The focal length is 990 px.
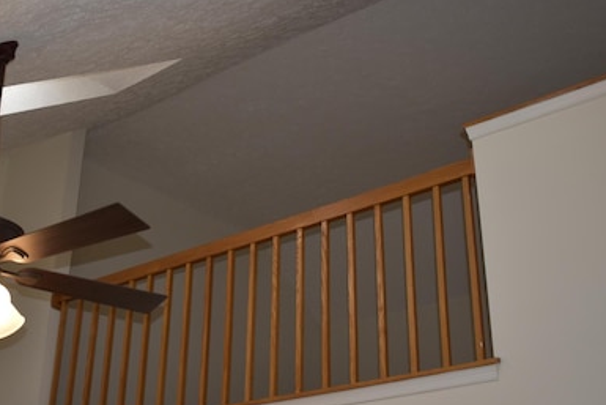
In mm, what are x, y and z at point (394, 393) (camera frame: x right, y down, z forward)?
(352, 736, 3866)

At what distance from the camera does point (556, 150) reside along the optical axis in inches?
150

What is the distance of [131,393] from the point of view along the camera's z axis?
6.24m

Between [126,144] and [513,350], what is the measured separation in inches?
138

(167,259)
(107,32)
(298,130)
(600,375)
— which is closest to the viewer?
(600,375)

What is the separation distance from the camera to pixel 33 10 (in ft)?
11.5

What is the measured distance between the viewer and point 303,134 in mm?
6307

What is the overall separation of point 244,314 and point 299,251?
2912mm

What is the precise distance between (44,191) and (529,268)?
3.31 meters

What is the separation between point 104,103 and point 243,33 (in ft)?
3.51

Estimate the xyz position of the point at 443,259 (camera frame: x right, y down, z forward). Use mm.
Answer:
(559, 226, 3995)

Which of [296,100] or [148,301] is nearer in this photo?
[148,301]

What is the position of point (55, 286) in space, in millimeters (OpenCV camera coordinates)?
(-901, 304, 3566)

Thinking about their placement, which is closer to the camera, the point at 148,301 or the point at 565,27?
the point at 148,301

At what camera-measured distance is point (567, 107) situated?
384 centimetres

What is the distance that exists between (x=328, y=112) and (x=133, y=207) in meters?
1.61

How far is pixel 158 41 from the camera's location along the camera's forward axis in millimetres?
4584

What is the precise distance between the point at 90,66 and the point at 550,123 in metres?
2.08

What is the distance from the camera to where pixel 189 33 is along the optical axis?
184 inches

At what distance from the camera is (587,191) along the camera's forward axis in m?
3.68

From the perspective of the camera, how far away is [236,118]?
6.17m

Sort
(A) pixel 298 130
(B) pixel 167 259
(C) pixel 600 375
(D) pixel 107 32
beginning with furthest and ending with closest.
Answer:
(A) pixel 298 130 > (B) pixel 167 259 > (D) pixel 107 32 > (C) pixel 600 375

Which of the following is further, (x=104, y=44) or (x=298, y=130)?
(x=298, y=130)
